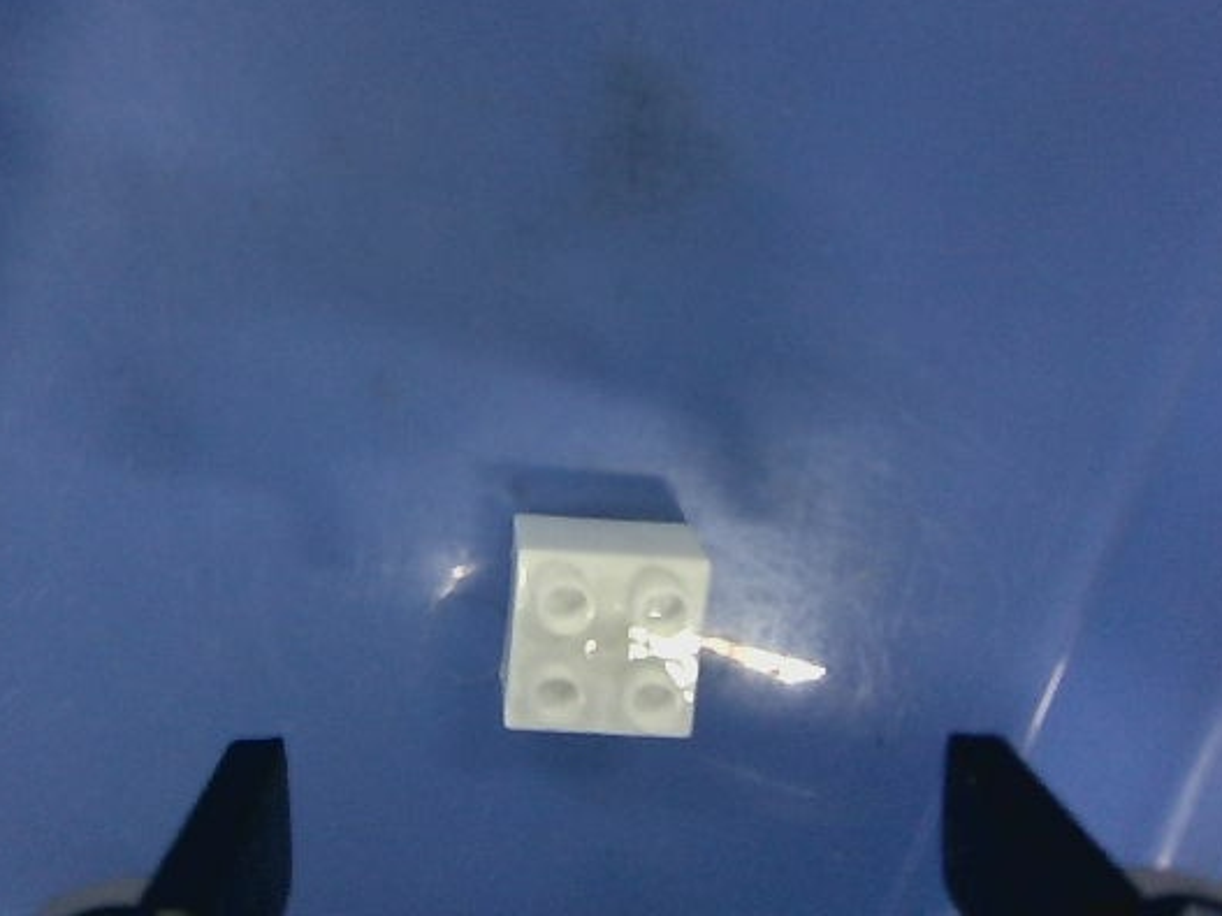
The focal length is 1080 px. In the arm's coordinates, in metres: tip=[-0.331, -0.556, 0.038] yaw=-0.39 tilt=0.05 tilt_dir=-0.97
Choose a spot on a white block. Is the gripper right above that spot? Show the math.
White block: pixel (606, 592)
Where the gripper would land: (603, 671)
Error right in the image ≈ 0.000 m
Error up in the image ≈ 0.015 m
Image right, in the arm's axes = (cos(yaw), sin(yaw)) = (cos(-0.39), sin(-0.39)) = (0.925, -0.380)
Image up, in the arm's axes = (-sin(yaw), cos(yaw)) = (0.380, 0.925)
Move = error right · image right + error up · image up = 0.000 · (0.925, -0.380) + 0.015 · (0.380, 0.925) = (0.006, 0.014) m
Goal = tip + move = (-0.331, -0.556) + (0.006, 0.014) = (-0.325, -0.542) m
Distance to move = √(0.006² + 0.014²) = 0.015 m
Lined up (within 0.02 m)? 0.015 < 0.02, so yes
